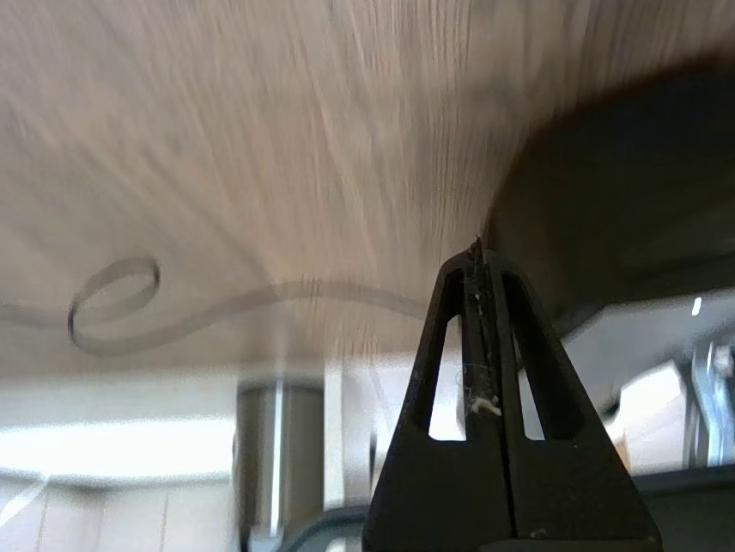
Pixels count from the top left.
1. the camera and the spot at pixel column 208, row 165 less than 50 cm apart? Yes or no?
No
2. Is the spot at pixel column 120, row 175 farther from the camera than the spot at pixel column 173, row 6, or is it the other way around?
The spot at pixel column 120, row 175
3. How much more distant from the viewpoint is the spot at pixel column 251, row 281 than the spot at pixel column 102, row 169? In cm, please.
25 cm
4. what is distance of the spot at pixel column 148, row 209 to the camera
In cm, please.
67 cm
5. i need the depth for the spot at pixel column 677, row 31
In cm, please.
44 cm
